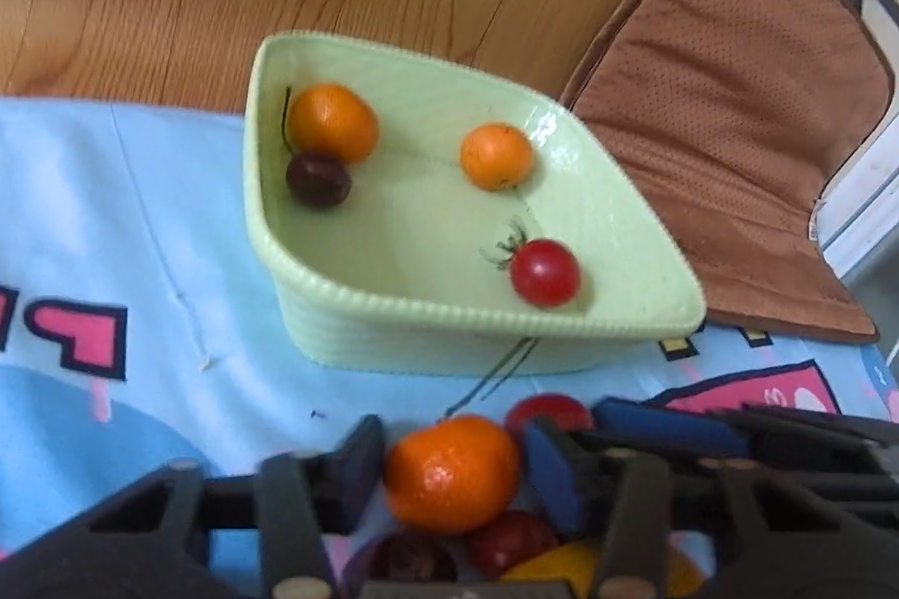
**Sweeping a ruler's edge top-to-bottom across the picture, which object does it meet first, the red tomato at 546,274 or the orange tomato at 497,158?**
The orange tomato.

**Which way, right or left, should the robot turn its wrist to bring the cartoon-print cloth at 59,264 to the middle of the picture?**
Left.

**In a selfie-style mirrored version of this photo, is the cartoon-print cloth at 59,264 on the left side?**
No.

